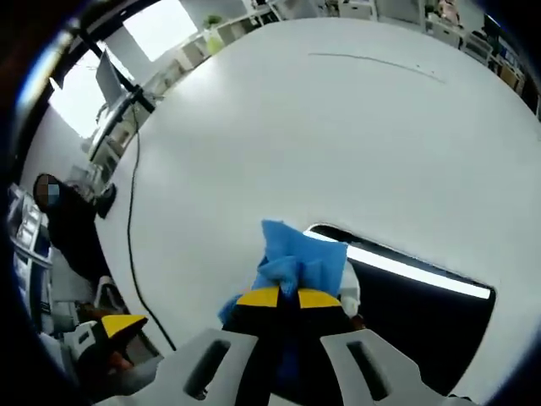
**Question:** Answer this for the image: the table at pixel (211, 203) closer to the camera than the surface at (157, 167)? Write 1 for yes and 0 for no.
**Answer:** 1

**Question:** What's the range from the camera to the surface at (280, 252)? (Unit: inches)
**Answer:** approx. 4.6 in

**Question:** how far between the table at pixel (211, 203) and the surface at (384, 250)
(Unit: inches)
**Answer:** approx. 6.8 in

